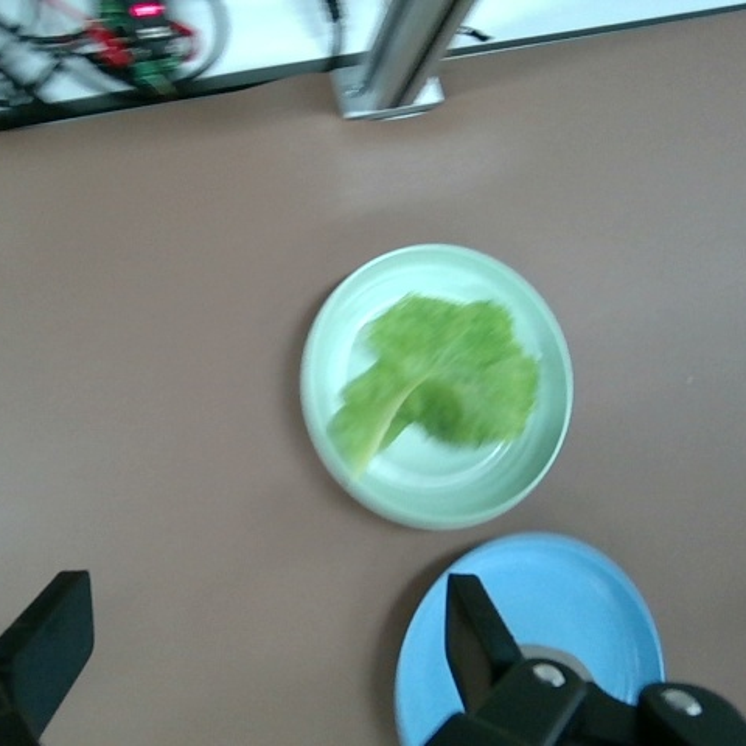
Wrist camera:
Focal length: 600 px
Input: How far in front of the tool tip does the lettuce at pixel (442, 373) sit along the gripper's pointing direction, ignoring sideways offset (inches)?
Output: ~10.6 inches
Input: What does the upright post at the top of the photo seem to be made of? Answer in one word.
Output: Metal
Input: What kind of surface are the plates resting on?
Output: A plain brownish-grey tabletop
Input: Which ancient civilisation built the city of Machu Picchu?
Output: Machu Picchu was built by the Inca.
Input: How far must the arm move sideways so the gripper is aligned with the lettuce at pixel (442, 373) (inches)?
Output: right 4.2 inches
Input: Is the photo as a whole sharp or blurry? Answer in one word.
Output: Blurry
